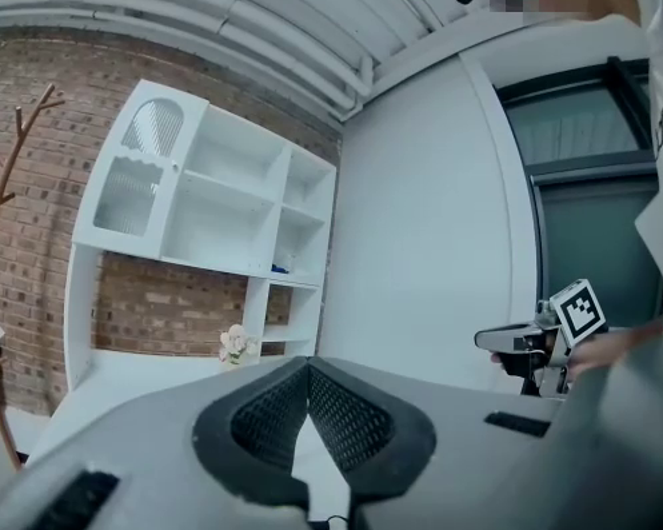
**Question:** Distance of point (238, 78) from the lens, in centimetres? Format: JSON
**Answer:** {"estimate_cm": 93.5}

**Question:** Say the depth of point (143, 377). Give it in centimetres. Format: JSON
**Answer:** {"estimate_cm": 55.3}

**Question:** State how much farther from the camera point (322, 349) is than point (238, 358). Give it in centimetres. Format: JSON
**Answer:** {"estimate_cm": 64.7}

